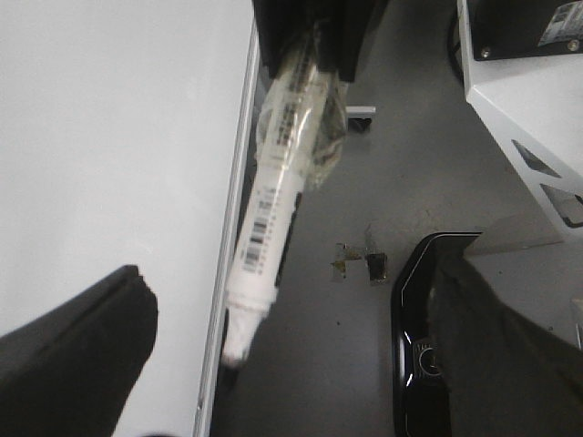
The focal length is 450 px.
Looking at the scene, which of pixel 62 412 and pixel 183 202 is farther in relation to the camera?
pixel 183 202

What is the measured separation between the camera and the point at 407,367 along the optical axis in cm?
92.9

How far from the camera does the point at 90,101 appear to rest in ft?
1.220

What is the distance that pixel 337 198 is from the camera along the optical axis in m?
1.161

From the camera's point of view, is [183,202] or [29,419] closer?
[29,419]

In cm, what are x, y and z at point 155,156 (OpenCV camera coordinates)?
(-12.6, -3.9, 41.1)

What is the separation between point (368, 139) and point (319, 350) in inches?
21.90

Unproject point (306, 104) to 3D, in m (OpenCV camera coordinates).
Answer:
(0.004, -0.028, 0.135)

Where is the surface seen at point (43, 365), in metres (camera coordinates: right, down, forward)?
(-0.039, 0.026, 0.070)

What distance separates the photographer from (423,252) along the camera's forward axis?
0.970 metres

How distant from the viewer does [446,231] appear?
3.573 ft

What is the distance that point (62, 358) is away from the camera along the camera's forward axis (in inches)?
2.92

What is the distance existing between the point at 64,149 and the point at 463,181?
3.225ft

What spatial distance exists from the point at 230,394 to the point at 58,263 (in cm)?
79.8

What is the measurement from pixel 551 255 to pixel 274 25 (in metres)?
0.548

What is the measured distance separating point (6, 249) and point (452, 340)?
0.316 meters

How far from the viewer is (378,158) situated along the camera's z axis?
118.1 cm

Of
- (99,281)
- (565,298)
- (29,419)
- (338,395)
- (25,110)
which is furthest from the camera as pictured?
(338,395)

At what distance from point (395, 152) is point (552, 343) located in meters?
1.131

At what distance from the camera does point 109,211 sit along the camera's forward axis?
372mm

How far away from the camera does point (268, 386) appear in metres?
1.027

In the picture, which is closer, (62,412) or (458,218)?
(62,412)

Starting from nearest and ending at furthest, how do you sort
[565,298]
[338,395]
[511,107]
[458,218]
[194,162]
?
[511,107], [194,162], [565,298], [338,395], [458,218]
